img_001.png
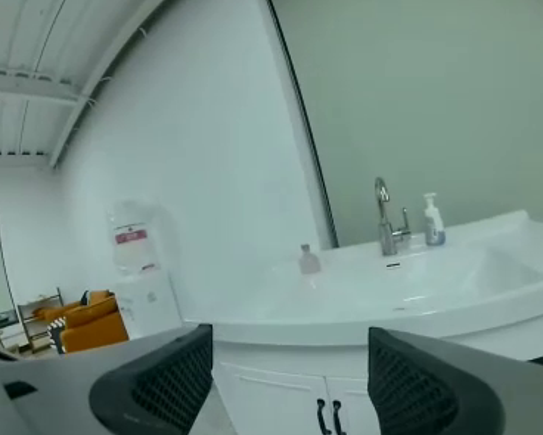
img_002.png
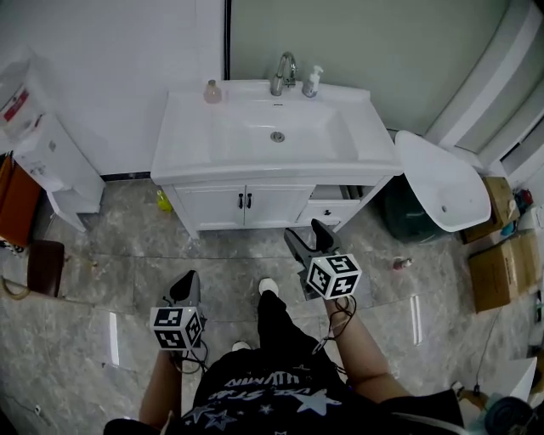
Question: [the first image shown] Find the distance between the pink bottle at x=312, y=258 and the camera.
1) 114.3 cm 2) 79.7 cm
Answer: 2

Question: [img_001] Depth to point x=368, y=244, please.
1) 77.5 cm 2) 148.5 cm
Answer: 1

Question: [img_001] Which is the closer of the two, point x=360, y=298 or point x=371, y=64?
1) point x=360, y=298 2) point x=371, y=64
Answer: 1

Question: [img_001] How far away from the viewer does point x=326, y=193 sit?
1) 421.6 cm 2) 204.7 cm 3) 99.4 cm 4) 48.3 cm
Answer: 3

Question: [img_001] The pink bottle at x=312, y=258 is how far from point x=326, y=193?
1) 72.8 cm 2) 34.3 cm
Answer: 2

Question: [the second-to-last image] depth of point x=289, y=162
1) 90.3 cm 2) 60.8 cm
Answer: 1

